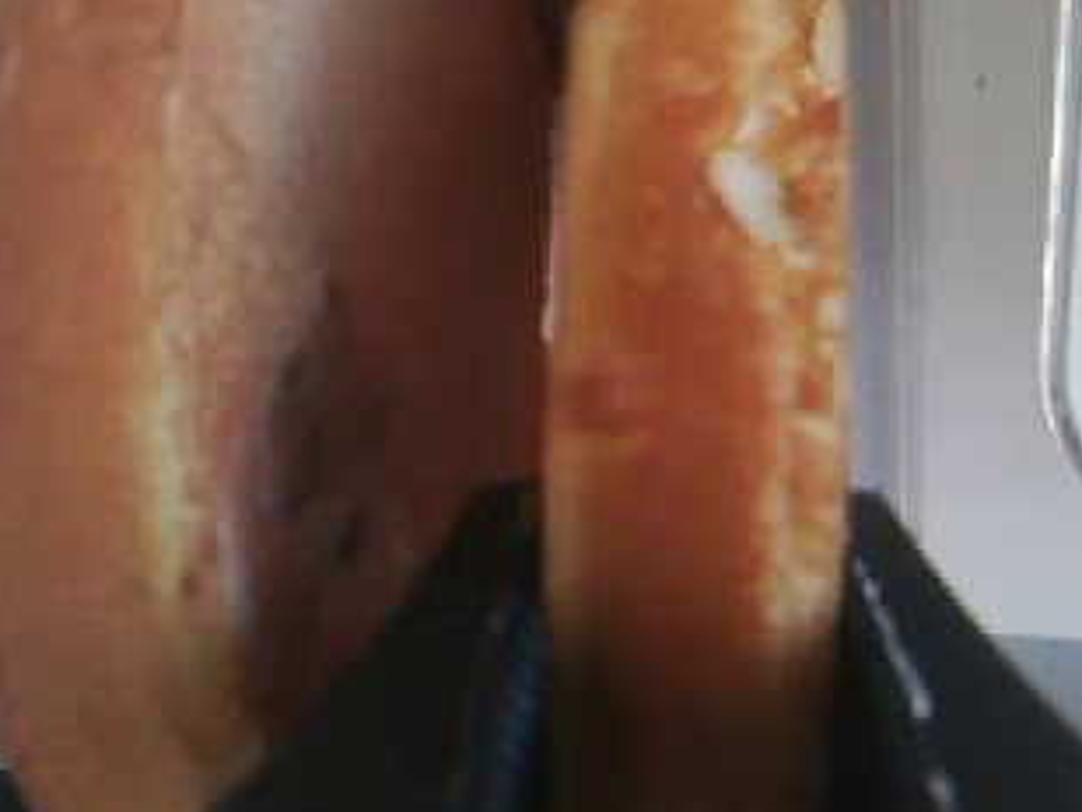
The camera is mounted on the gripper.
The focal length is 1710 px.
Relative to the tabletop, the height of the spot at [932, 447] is 0.0 cm.
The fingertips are 7.9 cm off the tabletop.
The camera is 16.7 cm above the tabletop.
